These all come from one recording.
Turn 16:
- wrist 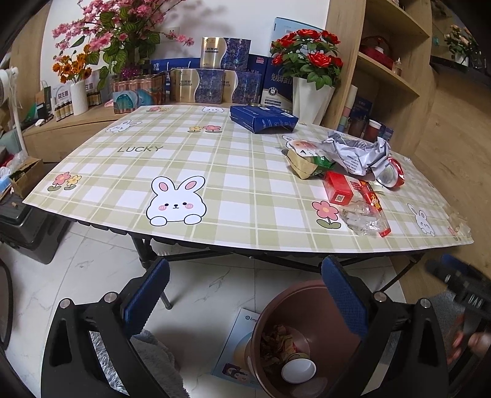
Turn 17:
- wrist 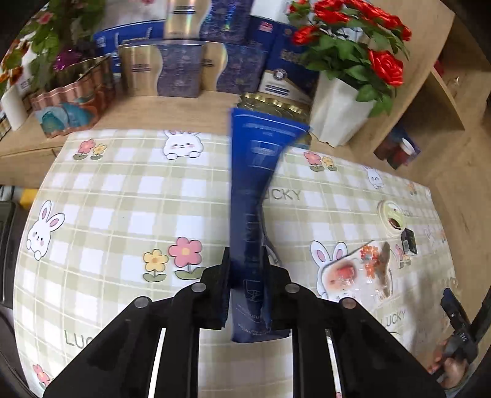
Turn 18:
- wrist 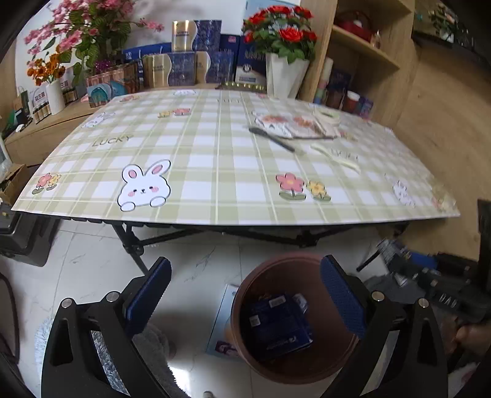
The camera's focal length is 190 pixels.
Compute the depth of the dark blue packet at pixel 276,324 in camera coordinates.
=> Roughly 35.2 cm
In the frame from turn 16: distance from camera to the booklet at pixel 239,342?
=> Roughly 43.2 cm
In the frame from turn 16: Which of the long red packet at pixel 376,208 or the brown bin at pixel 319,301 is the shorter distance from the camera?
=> The long red packet
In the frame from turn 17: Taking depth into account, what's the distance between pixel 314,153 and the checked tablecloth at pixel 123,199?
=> Roughly 37.2 cm
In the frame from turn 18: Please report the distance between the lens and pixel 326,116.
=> Roughly 46.8 cm
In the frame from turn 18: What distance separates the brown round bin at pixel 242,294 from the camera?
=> Roughly 29.0 cm
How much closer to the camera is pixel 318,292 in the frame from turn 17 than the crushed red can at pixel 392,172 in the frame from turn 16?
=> 9.4 cm
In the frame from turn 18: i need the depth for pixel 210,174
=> Roughly 25.0 cm
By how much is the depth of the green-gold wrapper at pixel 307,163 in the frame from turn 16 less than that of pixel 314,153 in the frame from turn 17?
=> 10.6 cm
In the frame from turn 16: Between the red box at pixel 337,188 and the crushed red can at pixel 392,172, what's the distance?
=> Roughly 20.5 cm
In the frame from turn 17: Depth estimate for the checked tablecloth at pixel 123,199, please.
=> Roughly 22.9 cm
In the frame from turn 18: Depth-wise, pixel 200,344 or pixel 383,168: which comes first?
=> Pixel 383,168
